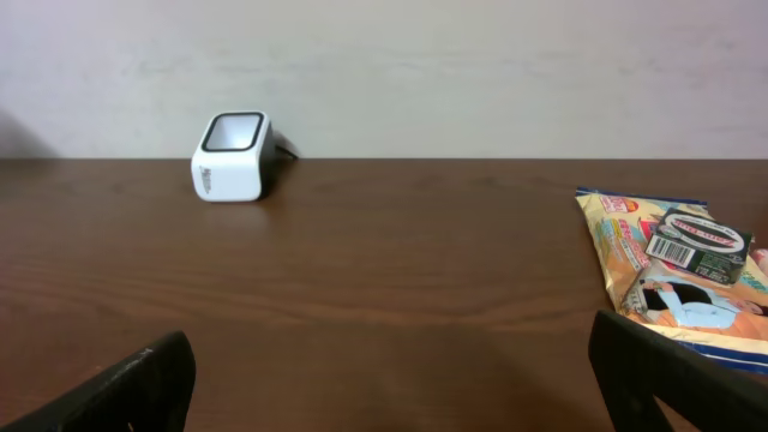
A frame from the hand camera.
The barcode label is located 330 millimetres from the end effector's fingertips.
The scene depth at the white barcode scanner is 485 millimetres.
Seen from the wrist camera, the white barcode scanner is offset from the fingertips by 186 millimetres to the left.
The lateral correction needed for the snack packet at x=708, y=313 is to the right.
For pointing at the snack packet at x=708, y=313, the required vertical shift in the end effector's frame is down.
